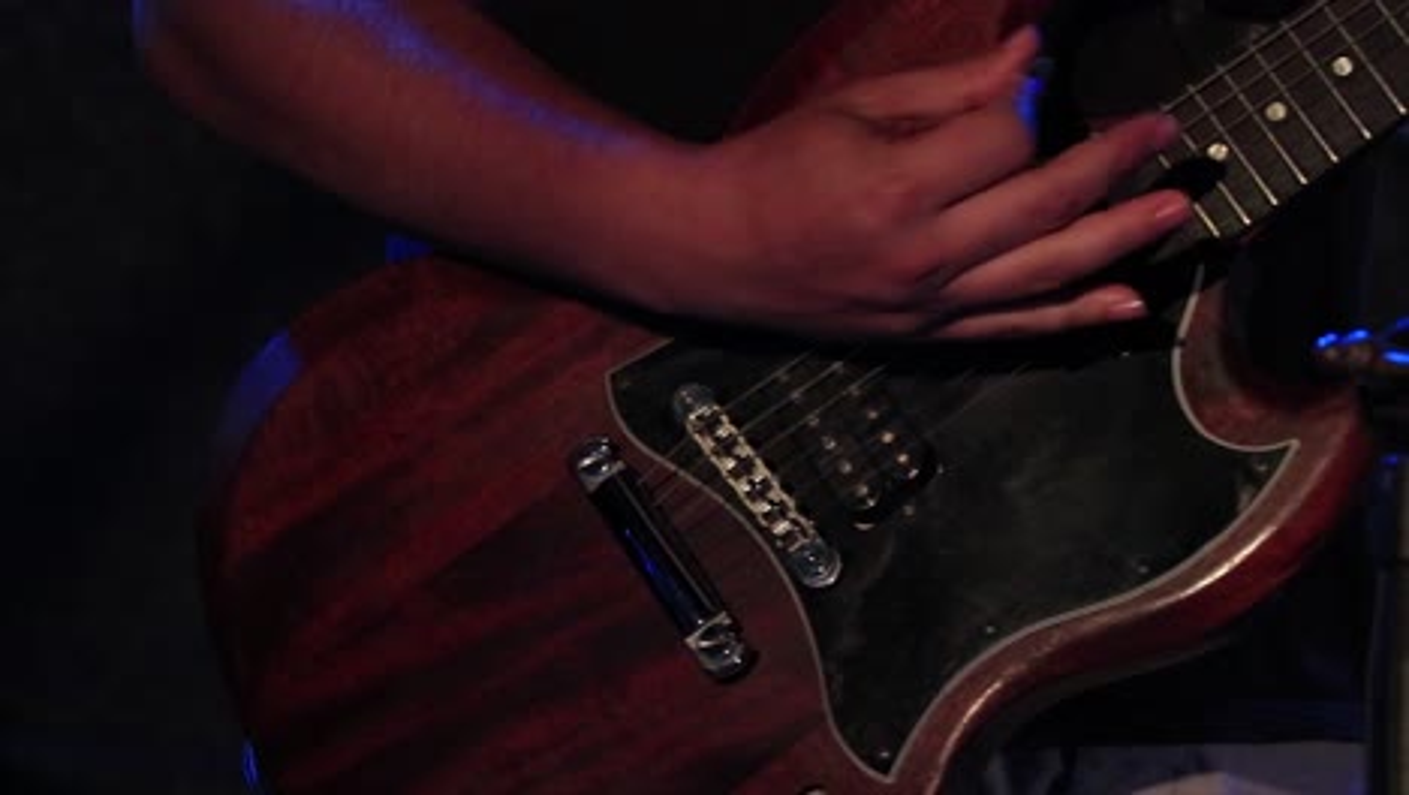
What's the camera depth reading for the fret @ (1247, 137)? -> 0.813 m.
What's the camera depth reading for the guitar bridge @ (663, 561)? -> 0.886 m.
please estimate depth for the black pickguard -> 0.864 m.
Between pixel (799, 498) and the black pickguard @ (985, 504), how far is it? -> 0.072 m.
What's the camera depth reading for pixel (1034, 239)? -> 0.781 m.
